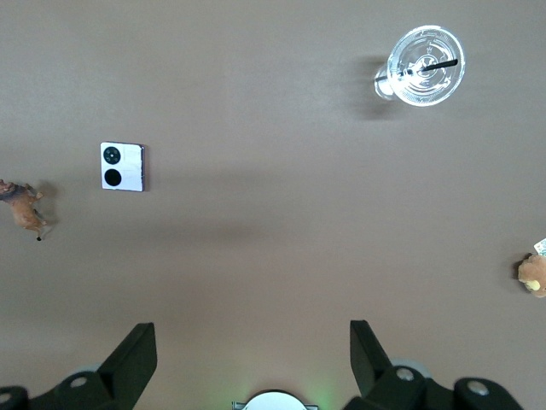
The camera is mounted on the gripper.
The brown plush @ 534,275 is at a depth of 59.2 cm.
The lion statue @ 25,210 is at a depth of 60.1 cm.
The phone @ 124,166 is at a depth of 59.6 cm.
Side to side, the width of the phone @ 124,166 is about 8.1 cm.
